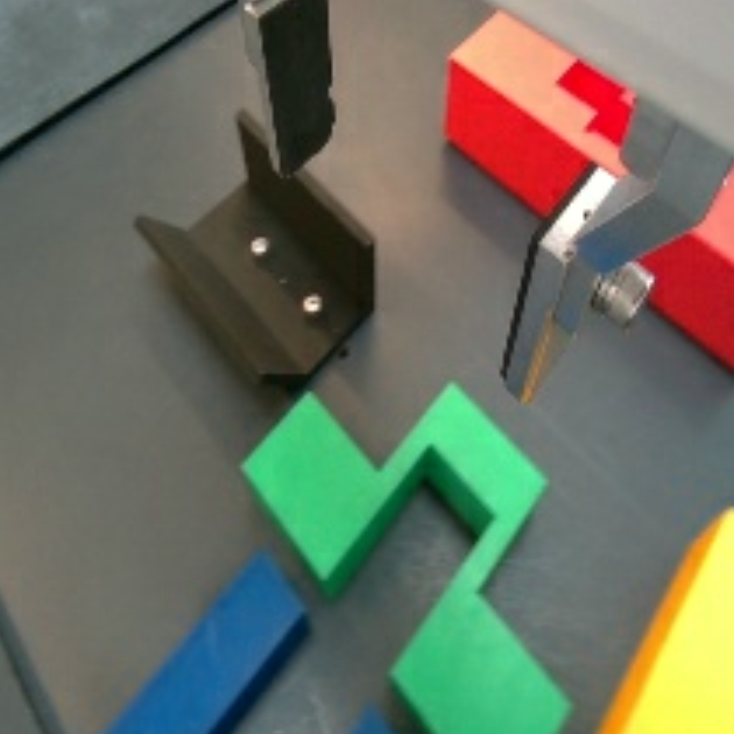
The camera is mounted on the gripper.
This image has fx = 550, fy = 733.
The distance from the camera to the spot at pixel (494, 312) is 0.338 metres.
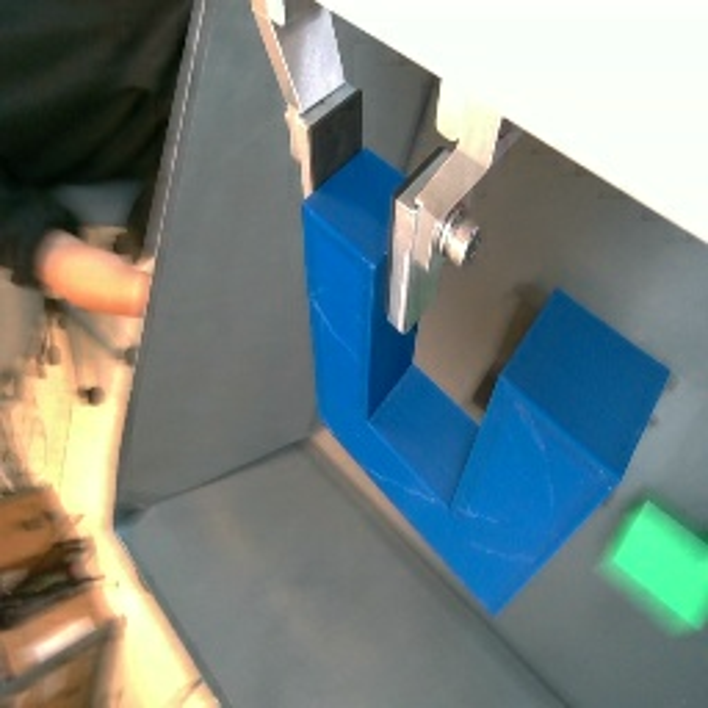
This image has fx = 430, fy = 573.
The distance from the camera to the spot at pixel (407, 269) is 0.117 metres.
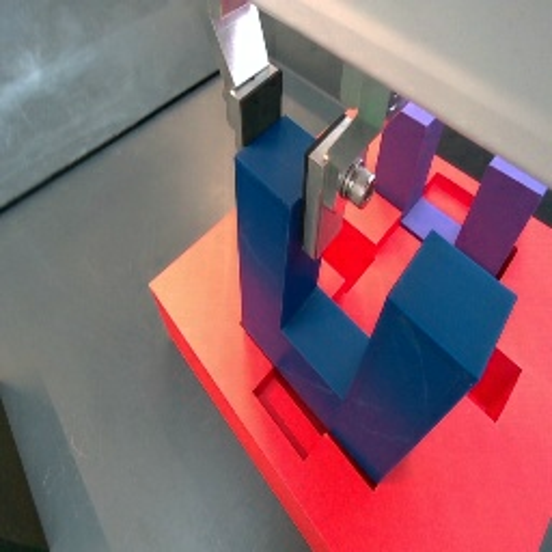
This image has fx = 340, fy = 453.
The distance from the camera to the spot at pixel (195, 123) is 0.408 metres.
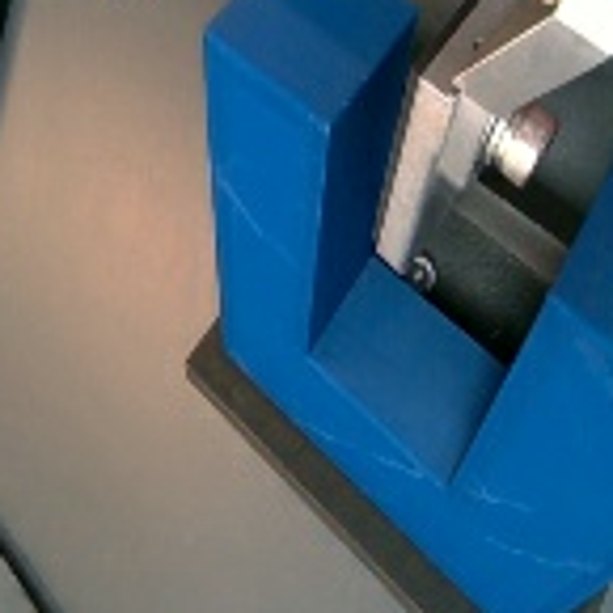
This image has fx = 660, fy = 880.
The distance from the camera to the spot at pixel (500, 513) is 0.149 metres.
